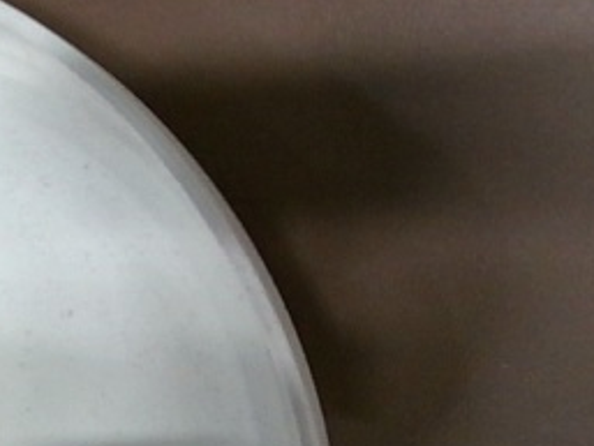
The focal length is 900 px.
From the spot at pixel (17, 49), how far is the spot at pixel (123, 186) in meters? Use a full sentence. The direct distance between the spot at pixel (17, 49) and the spot at pixel (123, 186) works out to 0.030 m.
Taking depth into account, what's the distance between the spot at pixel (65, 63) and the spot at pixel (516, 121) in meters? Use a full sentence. As the crow flies, the spot at pixel (65, 63) to the spot at pixel (516, 121) is 0.076 m.
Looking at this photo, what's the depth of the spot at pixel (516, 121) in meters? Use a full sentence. The estimated depth of the spot at pixel (516, 121) from the camera is 0.147 m.
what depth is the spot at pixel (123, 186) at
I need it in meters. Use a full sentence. The range from the camera to the spot at pixel (123, 186) is 0.165 m.
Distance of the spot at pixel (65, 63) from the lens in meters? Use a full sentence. Looking through the camera, the spot at pixel (65, 63) is about 0.152 m away.
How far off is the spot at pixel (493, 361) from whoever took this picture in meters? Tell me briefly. The depth of the spot at pixel (493, 361) is 0.159 m.
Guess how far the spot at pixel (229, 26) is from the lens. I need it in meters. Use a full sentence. The range from the camera to the spot at pixel (229, 26) is 0.164 m.
